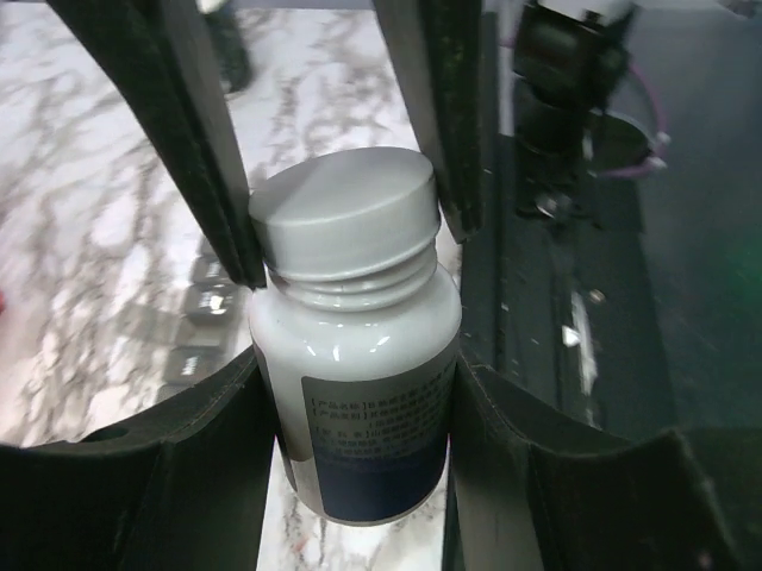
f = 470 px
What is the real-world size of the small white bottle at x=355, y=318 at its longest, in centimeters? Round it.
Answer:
Roughly 10 cm
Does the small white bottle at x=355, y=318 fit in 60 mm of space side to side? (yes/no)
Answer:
Yes
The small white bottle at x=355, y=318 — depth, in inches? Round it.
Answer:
Roughly 4 in
